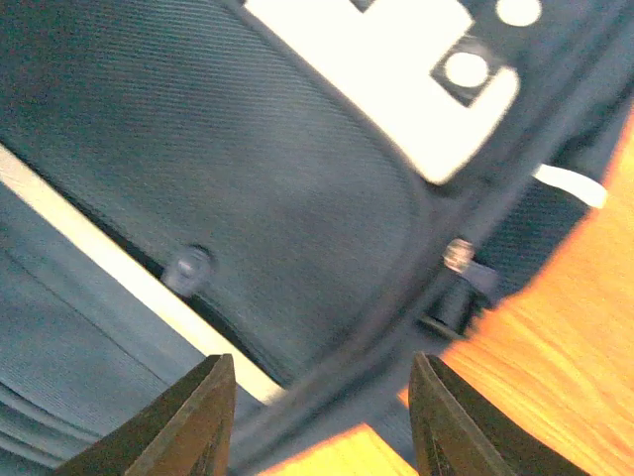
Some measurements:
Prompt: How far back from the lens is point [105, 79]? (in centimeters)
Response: 14.1 centimeters

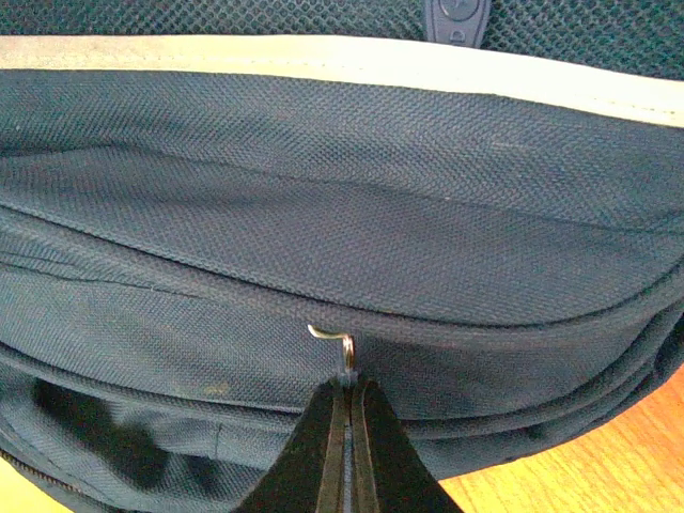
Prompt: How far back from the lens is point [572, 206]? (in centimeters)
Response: 8.9 centimeters

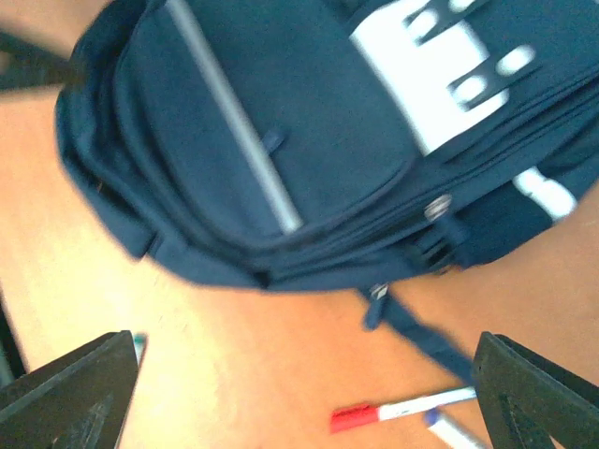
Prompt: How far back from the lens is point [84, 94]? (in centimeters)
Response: 27.9 centimeters

